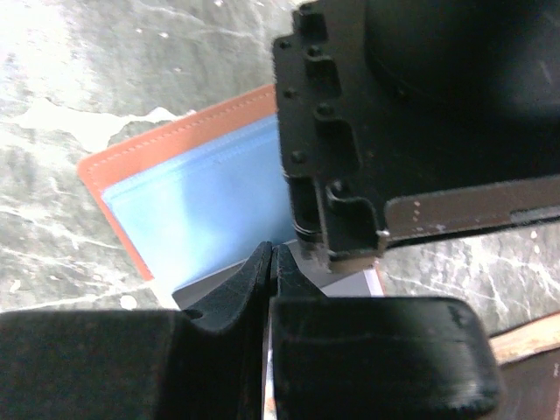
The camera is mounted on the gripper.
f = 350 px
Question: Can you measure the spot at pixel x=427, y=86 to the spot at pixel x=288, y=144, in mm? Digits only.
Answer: 30

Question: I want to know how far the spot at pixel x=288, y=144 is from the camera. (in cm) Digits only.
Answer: 7.5

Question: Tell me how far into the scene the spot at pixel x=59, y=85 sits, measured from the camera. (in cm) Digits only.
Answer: 13.2

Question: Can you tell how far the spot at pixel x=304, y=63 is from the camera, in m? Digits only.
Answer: 0.088

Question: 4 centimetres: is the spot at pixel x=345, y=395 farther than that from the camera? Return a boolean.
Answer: false

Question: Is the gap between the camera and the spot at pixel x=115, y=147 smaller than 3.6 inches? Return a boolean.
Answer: false

